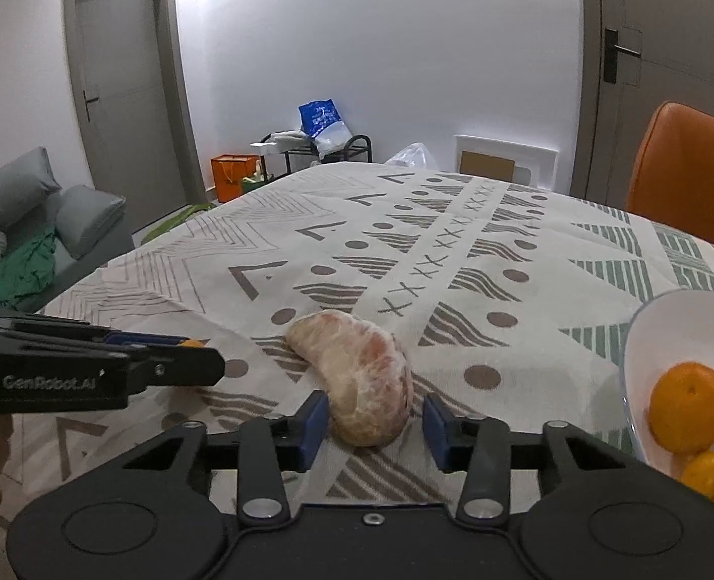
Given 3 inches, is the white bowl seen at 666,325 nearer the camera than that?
No.
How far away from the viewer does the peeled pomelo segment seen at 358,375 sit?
5.3 inches.
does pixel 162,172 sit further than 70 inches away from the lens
Yes.
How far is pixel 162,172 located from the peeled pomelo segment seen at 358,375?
109.8 inches.
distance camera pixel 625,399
4.4 inches.
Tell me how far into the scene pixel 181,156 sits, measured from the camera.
94.9 inches.
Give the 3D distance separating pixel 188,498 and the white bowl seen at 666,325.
8.7 inches.
